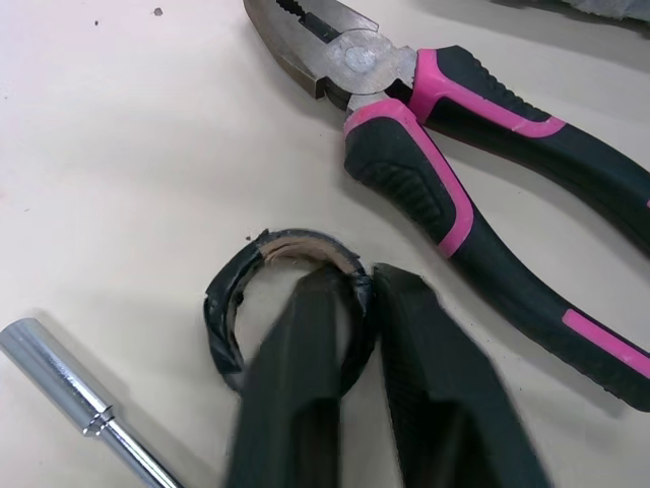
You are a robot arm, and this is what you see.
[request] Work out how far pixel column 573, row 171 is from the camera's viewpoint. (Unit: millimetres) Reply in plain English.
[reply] Pixel column 573, row 171 is at a depth of 104 millimetres.
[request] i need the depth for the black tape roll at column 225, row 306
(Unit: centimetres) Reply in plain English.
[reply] Measured from the camera, the black tape roll at column 225, row 306 is 9.9 centimetres away.
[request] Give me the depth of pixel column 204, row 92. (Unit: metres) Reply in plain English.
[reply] Measured from the camera, pixel column 204, row 92 is 0.123 metres away.
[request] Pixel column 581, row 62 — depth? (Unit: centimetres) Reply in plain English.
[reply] Relative to the camera, pixel column 581, row 62 sits at a depth of 11.9 centimetres.
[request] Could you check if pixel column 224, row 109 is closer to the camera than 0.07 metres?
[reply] no
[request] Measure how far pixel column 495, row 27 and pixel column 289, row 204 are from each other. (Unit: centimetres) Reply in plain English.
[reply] Going straight from pixel column 495, row 27 to pixel column 289, row 204 covers 8.7 centimetres.
